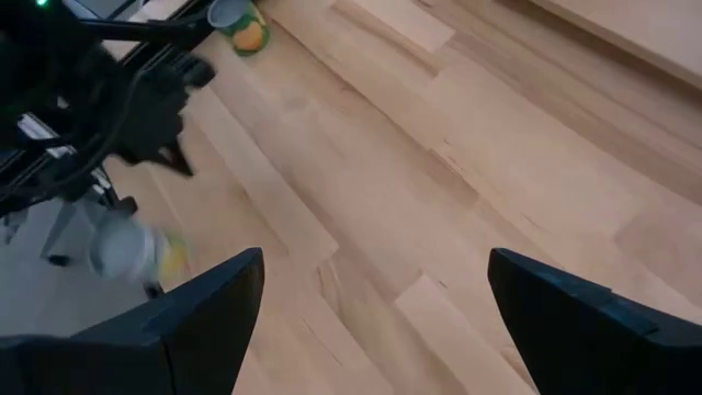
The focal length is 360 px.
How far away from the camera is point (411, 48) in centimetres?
44.4

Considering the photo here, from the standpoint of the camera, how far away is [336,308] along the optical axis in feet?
1.186

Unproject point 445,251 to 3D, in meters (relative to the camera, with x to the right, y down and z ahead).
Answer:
(0.094, 0.051, 0.350)

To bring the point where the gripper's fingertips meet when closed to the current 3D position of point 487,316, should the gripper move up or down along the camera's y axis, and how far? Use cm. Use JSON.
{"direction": "down", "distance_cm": 8.6}

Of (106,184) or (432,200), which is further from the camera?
(106,184)

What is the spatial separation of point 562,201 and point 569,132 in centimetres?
7.4

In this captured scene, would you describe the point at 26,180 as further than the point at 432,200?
Yes

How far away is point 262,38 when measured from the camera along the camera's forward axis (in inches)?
20.09

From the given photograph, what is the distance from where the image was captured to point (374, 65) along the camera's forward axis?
1.482ft

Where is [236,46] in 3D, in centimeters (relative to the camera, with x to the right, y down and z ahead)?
(-16.0, -21.7, 50.7)

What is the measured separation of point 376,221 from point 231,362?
0.993 feet

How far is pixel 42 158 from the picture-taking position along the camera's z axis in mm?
552

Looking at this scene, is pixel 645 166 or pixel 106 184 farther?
pixel 106 184

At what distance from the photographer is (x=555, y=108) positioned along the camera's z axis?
36.7 centimetres

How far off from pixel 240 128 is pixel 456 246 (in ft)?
1.029

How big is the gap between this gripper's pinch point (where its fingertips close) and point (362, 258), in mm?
266

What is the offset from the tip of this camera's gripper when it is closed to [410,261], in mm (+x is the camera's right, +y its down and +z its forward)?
(50, 43, 247)

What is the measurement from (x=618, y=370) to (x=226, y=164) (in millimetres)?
458

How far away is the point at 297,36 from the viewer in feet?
1.664

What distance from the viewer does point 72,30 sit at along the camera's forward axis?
0.274 metres

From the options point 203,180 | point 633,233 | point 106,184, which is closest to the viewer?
point 633,233

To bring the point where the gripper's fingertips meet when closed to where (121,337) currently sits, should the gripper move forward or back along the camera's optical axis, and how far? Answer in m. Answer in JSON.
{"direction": "back", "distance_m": 0.052}

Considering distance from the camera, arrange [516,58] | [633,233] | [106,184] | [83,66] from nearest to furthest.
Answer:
1. [83,66]
2. [633,233]
3. [516,58]
4. [106,184]

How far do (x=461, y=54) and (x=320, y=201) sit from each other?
239 mm

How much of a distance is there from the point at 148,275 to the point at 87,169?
0.598 feet

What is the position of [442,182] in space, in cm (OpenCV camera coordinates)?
(9.7, -1.8, 37.4)

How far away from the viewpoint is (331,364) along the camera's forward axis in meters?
0.345
